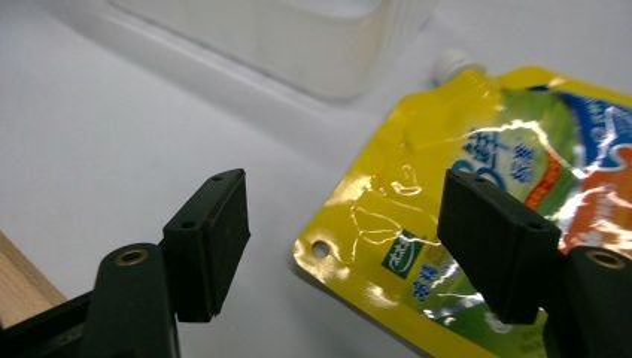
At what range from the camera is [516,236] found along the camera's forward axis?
0.067m

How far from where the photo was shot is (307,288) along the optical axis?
121mm

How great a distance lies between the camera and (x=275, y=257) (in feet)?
0.417

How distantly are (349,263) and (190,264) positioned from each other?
67mm

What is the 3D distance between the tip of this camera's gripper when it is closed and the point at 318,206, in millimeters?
29

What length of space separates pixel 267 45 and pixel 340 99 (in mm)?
46

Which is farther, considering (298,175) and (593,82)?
(593,82)

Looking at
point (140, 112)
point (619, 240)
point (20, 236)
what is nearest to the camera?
point (619, 240)

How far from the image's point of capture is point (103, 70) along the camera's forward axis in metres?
0.188

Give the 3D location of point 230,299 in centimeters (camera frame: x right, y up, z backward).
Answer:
(-3.1, -4.4, -11.8)

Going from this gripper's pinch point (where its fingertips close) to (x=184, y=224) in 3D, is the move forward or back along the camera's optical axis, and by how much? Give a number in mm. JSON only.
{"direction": "back", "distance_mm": 44}

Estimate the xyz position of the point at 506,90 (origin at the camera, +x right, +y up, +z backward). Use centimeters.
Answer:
(8.9, 4.1, -15.0)

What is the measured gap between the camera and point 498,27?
0.215 m

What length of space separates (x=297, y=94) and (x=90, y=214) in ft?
0.369

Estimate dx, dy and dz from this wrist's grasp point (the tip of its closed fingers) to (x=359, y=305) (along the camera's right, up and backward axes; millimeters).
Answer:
(7, -38, -1)

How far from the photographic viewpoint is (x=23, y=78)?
18.4cm

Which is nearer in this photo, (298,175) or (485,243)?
(485,243)

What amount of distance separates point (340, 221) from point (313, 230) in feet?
0.037

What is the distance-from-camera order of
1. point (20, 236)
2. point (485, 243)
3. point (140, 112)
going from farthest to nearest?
point (140, 112)
point (20, 236)
point (485, 243)

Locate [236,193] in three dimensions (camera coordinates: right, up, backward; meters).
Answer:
(-0.021, -0.004, -0.088)

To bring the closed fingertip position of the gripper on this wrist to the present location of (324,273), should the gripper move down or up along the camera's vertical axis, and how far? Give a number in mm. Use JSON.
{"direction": "down", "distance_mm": 28}

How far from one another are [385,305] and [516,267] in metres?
0.055

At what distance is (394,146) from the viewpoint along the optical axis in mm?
144

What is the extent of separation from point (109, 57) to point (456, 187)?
209mm

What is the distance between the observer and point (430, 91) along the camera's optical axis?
0.161 m

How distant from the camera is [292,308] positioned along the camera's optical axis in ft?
0.383
